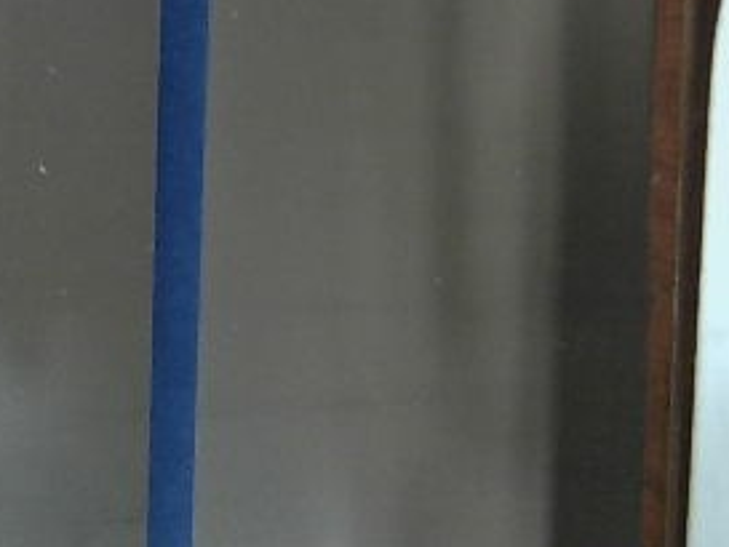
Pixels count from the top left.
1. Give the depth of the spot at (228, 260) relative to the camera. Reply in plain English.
The depth of the spot at (228, 260) is 259 millimeters.
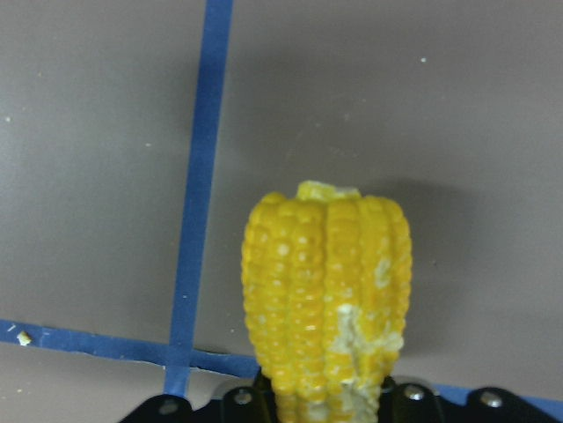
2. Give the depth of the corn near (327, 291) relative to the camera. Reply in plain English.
The depth of the corn near (327, 291) is 107 millimeters.
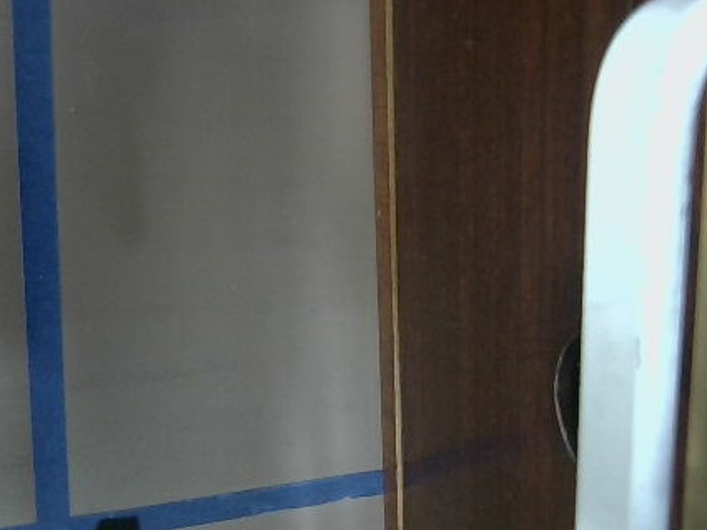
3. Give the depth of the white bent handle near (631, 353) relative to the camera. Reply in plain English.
The depth of the white bent handle near (631, 353) is 131 millimeters.
